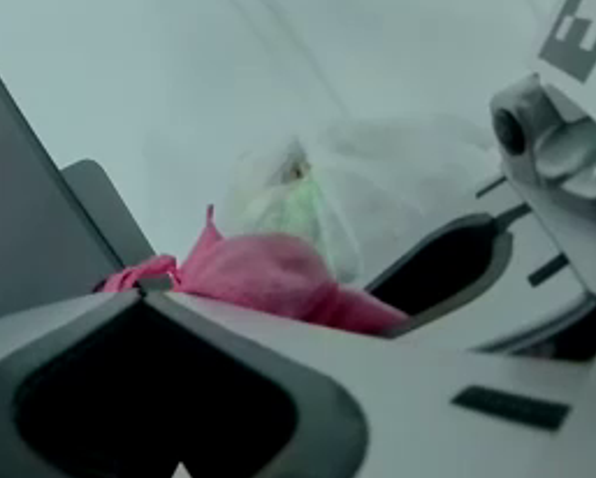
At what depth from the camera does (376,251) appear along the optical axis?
29.4 centimetres

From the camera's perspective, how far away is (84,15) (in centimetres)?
42.4

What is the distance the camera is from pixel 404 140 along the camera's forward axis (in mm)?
346

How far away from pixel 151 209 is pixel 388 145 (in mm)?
418

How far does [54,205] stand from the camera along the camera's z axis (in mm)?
130

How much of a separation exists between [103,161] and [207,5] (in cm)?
33.6

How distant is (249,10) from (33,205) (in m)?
0.430

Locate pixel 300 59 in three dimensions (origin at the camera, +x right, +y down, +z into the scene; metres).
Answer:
(0.017, -0.235, 0.452)

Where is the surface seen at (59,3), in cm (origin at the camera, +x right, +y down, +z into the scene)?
(-38.5, -40.2, 41.2)

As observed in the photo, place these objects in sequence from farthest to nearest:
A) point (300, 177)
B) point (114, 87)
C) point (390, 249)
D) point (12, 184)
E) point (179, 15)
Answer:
point (114, 87) > point (179, 15) > point (300, 177) > point (390, 249) > point (12, 184)

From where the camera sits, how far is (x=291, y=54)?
44.9 cm

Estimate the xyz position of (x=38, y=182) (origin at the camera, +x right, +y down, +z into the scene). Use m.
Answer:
(-0.110, -0.019, 0.124)

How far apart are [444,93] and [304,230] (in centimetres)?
29.6

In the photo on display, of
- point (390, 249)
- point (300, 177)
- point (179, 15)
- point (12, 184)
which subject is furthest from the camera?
point (179, 15)

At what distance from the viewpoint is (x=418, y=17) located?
419 millimetres

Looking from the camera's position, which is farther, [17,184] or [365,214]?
[365,214]

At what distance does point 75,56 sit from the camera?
1.512 feet

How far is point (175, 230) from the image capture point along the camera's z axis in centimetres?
60.1

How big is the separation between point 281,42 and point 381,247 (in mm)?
311

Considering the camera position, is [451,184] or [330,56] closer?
[451,184]

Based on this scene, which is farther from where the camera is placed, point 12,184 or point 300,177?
point 300,177

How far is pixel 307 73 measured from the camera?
46.1 cm

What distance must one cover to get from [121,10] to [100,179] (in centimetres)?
34.4
